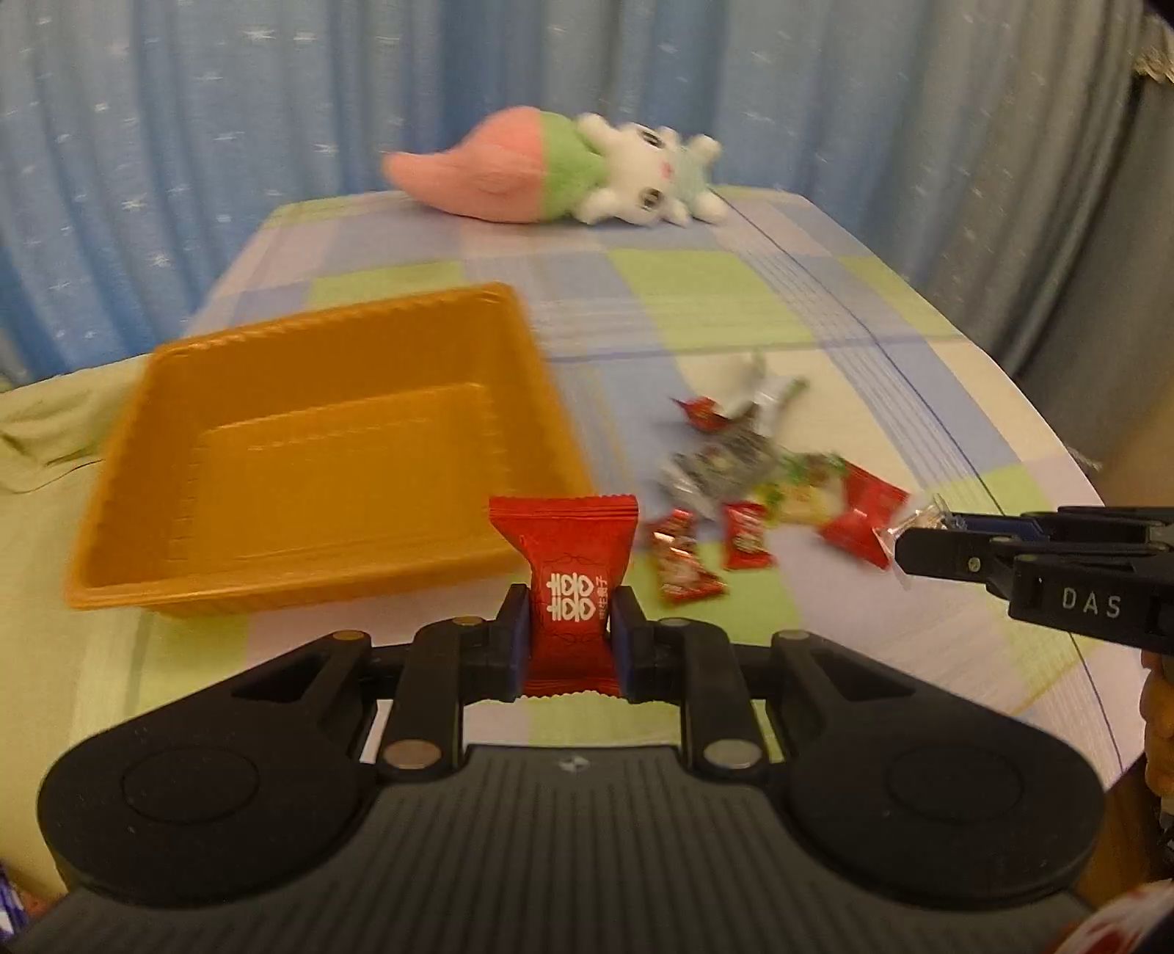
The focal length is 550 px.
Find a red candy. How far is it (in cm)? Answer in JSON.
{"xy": [748, 551], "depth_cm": 29.7}
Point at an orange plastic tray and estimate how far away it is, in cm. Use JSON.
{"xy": [323, 455], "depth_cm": 33.5}
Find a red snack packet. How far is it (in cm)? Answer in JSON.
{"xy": [577, 544], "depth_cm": 15.6}
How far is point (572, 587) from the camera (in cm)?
14.6
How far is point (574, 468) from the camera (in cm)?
25.5
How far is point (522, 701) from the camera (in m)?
0.241
